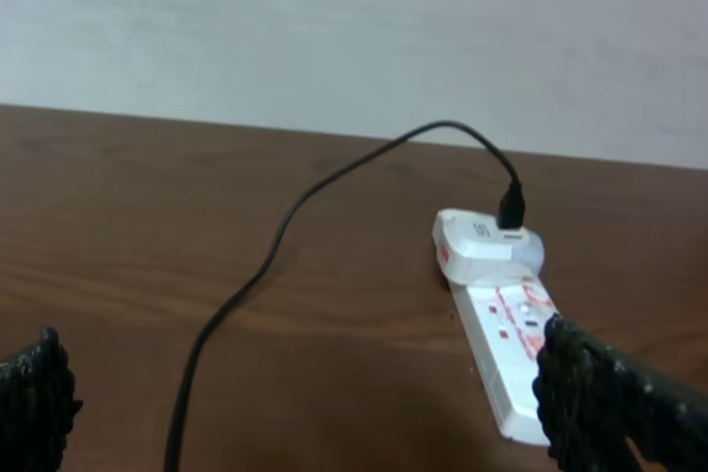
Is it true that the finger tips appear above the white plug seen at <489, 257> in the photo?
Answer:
No.
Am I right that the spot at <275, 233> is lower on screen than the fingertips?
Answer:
No.
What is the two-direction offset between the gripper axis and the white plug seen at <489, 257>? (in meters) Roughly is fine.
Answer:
It's 0.13 meters to the right and 0.10 meters down in the gripper's frame.
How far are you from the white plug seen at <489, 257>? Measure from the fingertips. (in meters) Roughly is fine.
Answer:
0.27 meters from the fingertips.
